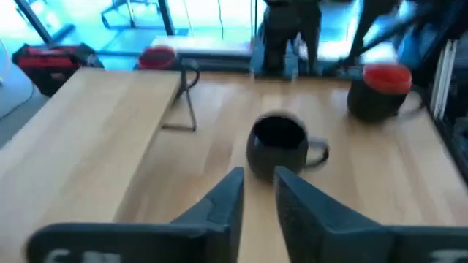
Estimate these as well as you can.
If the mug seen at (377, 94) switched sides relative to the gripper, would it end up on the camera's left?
yes
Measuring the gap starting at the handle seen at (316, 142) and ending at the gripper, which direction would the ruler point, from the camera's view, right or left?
left
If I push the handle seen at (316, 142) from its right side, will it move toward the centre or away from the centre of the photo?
toward the centre
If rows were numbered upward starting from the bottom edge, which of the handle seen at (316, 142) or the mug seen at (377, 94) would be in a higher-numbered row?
the mug
